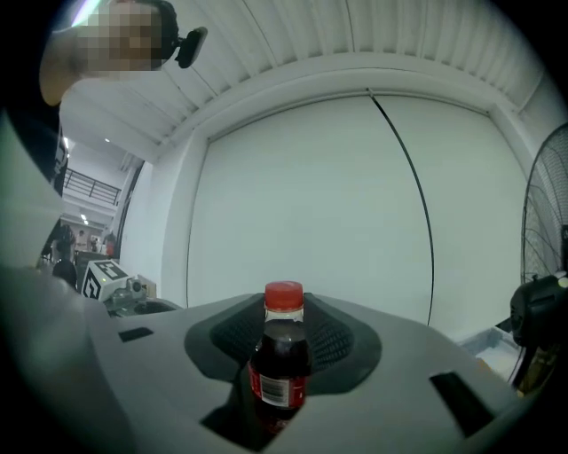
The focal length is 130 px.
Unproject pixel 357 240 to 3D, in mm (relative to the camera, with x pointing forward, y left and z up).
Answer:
(619, -363, -67)

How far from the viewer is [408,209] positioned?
0.551 m

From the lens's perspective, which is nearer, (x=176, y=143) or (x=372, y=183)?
(x=372, y=183)

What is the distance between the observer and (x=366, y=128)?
0.712 m

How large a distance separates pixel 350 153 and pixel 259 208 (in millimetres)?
666

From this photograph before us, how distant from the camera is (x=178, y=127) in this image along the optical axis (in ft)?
3.985

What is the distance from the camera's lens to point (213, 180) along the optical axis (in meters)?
1.078

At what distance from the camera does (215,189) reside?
103.9 cm

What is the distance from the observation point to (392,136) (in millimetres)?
639

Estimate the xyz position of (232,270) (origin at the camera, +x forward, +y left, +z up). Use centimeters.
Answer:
(82.0, 34.0, -27.9)

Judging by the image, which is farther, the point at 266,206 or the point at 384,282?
the point at 266,206

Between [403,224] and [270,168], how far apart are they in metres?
0.875

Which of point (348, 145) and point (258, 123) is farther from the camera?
point (258, 123)

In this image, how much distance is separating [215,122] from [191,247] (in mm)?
1275

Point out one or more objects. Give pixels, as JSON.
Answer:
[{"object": "drink", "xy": [281, 358]}]

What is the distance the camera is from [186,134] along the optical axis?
1.249m

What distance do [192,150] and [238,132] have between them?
19.98 inches

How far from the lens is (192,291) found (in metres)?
0.914
